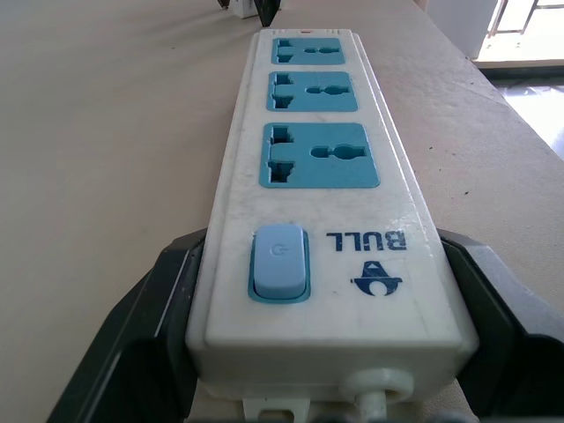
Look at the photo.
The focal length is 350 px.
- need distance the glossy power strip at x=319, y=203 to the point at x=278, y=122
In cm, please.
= 4.2
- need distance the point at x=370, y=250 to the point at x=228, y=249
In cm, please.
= 3.1
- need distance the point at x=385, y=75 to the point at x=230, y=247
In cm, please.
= 19.2
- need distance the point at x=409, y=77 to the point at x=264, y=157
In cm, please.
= 16.2
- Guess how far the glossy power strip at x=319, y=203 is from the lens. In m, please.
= 0.086
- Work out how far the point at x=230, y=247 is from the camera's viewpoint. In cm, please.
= 7.7
